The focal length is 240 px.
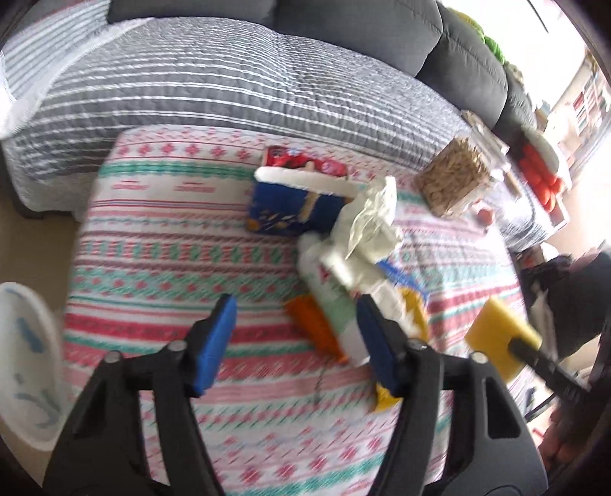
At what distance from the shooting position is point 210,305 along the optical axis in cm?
17.0

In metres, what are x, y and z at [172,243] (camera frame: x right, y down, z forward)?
(-0.105, 0.003, 0.181)

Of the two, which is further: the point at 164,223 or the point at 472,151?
the point at 472,151

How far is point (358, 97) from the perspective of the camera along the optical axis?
0.325 meters

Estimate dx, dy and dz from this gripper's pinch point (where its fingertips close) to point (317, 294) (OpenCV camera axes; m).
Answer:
(0.016, 0.007, 0.043)

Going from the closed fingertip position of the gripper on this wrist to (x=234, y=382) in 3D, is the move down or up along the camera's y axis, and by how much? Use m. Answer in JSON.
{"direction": "down", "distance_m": 0.071}

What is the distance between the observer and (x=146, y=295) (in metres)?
0.154

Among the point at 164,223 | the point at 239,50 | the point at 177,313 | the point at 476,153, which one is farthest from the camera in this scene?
the point at 239,50

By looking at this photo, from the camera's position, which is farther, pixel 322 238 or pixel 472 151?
pixel 472 151

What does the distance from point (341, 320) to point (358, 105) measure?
1.053 feet

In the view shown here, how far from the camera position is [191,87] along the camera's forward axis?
0.752 ft

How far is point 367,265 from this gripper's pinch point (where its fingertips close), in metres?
0.063

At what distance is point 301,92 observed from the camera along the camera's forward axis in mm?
294

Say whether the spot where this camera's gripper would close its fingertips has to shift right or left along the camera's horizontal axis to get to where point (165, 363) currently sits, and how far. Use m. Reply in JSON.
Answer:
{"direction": "left", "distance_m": 0.043}

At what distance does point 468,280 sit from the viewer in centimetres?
28.0

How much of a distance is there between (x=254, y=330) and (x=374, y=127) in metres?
0.322

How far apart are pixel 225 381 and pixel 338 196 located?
16.9 cm

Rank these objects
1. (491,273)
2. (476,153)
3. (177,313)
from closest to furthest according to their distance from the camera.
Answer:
(177,313) < (476,153) < (491,273)

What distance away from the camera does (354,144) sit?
31.9cm

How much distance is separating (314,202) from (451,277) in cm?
22.8

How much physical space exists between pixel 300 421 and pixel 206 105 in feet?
1.137

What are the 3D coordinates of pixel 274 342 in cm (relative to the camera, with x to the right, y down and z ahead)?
(-1.7, 8.1, 17.3)

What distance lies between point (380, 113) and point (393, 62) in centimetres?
51.4

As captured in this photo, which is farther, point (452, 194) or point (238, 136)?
point (452, 194)

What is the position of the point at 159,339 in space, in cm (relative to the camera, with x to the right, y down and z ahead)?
(-10.2, 7.5, 14.3)

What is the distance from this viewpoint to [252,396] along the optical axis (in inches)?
5.75

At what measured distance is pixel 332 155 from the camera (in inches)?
11.26
